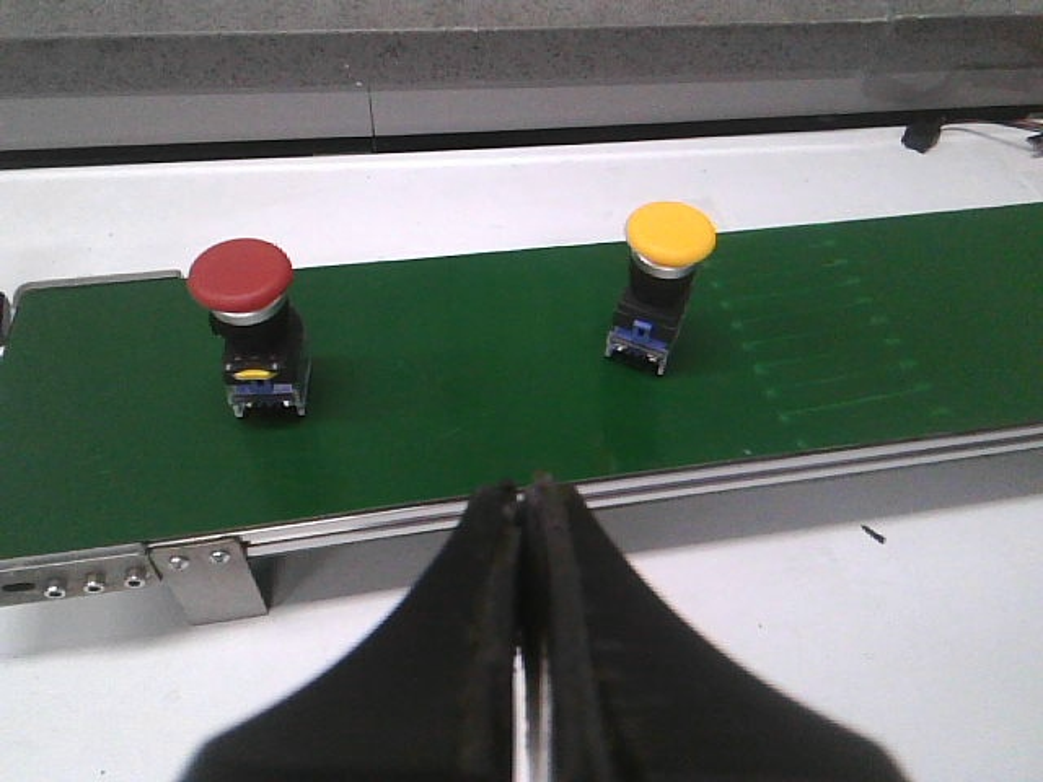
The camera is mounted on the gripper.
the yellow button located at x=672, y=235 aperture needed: 4 cm
